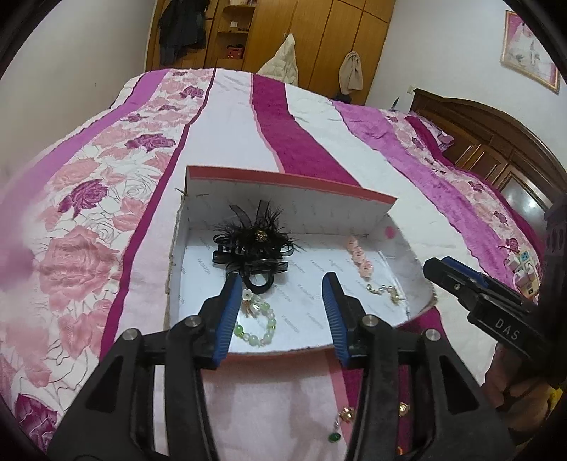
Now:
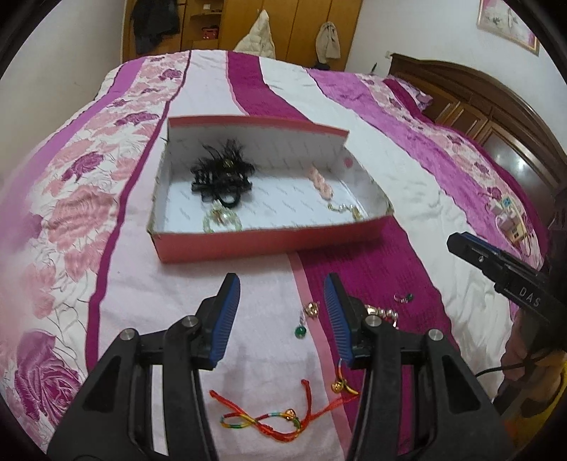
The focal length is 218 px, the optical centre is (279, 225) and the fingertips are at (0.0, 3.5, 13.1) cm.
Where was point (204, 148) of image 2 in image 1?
[231, 208]
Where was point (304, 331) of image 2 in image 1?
[338, 437]
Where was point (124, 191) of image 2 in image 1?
[128, 248]
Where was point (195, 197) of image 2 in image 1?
[216, 271]
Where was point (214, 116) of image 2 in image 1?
[246, 170]
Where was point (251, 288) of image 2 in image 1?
[286, 397]
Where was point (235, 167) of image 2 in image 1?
[268, 241]
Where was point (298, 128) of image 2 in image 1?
[342, 193]
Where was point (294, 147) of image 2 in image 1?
[334, 212]
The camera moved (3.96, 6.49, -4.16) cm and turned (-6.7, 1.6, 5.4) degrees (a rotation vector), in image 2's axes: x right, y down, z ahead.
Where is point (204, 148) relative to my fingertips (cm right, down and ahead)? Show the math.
In image 1: (231, 208)
Lens distortion: too large to triangulate
Depth by eye ~ 27.9 cm
Right of the camera ~ -10.5 cm
Down from the camera ~ -10.8 cm
Offset = (right, down, depth) - fingertips = (-10.5, -10.8, 27.9) - (0.0, 3.5, 13.1) = (-10.5, -14.3, 14.8) cm
Between the fingers? no
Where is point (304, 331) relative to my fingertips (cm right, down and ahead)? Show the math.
In image 1: (338, 437)
Lens distortion: too large to triangulate
Depth by eye ~ 17.2 cm
Right of the camera ~ 2.1 cm
Down from the camera ~ 9.1 cm
Offset = (right, down, depth) - fingertips = (2.1, 9.1, 17.2) - (0.0, 3.5, 13.1) = (2.1, 5.6, 4.1) cm
Between the fingers? no
